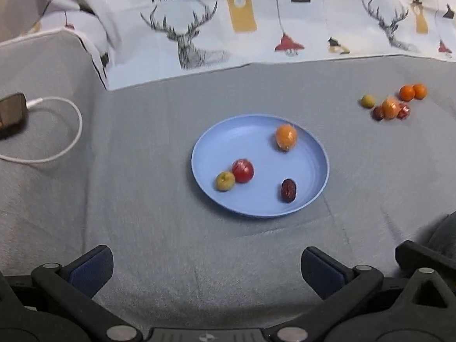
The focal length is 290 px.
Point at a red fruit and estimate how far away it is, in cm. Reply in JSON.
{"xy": [242, 167], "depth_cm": 39.6}
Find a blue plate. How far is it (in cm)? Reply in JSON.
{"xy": [233, 139], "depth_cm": 45.9}
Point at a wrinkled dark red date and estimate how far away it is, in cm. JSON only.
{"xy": [287, 188], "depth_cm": 37.5}
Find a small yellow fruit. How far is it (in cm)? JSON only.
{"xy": [368, 100], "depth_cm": 49.8}
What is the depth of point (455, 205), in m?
0.345
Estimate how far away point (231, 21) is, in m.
0.643
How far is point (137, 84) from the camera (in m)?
0.602
